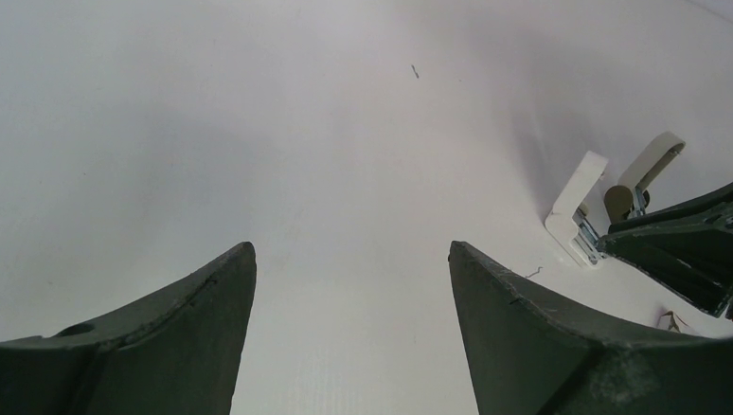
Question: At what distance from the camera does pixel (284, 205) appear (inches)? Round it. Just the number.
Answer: 10

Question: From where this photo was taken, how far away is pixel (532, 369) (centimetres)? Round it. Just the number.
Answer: 8

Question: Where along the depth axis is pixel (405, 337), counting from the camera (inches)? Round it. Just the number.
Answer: 10

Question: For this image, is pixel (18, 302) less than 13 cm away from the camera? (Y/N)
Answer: N

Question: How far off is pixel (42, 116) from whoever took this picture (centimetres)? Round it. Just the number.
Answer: 22

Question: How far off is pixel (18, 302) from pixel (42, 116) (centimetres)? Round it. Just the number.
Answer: 10

